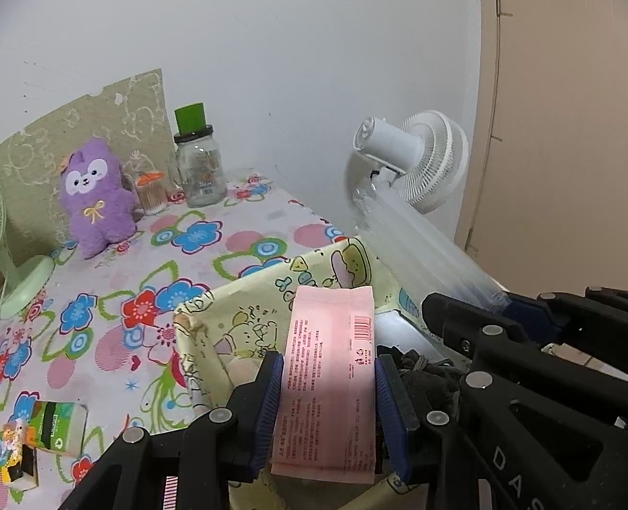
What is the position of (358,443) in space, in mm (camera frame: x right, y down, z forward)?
(16, 70, 94)

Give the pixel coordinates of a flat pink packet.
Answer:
(330, 381)

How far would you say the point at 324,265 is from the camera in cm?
21.5

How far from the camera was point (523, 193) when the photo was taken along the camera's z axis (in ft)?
2.92

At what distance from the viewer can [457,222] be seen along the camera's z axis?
125.3 centimetres

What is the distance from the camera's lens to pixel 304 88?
0.65 meters

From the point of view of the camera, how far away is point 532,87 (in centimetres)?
68.8

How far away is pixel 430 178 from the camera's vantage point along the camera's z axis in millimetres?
640

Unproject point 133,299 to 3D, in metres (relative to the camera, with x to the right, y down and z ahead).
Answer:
(-0.236, 0.052, 0.334)

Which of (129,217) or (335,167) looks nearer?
(129,217)

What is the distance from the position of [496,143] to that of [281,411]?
1.19 meters

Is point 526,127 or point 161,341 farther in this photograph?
point 526,127

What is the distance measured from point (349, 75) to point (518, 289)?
1050mm

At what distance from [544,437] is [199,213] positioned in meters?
0.54

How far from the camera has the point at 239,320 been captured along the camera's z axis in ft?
0.65

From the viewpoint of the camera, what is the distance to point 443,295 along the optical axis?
0.12 metres

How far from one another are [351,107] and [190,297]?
661mm
